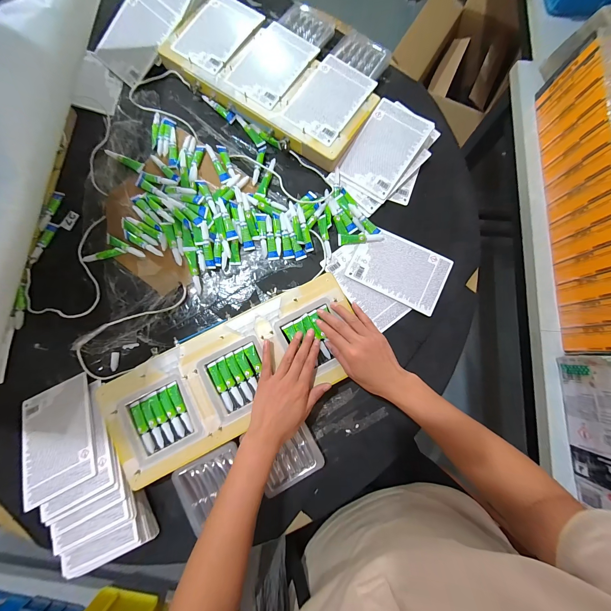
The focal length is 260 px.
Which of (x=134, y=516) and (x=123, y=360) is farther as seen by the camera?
(x=123, y=360)

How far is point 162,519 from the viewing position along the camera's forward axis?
423 mm

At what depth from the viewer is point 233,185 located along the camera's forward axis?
19.53 inches

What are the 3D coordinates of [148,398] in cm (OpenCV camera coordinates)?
(-24.9, 14.8, 41.8)

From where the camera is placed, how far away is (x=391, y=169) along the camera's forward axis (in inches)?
19.54

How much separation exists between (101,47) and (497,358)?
163.0 cm

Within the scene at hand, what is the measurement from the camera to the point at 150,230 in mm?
473

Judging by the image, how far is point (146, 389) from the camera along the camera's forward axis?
417 millimetres

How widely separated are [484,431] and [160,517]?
0.50 metres

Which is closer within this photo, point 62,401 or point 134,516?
point 134,516

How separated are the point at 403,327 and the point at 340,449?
0.771 ft

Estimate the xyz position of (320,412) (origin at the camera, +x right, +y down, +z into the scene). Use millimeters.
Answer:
(26, 182, 447)

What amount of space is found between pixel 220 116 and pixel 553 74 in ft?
2.16

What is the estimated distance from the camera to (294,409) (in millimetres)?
378

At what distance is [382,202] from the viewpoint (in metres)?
0.50

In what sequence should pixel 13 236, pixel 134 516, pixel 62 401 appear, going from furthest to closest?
pixel 62 401 > pixel 134 516 > pixel 13 236

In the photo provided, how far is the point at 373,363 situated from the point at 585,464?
37.1cm

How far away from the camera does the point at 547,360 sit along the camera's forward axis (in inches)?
18.41

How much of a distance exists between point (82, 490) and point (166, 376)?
0.19 metres

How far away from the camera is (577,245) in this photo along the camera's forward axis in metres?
0.44

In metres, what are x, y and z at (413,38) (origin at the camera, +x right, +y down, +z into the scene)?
(0.412, -1.020, 1.003)

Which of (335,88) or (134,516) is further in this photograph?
(335,88)

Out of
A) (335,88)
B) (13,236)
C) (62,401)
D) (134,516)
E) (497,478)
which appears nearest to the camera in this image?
(497,478)
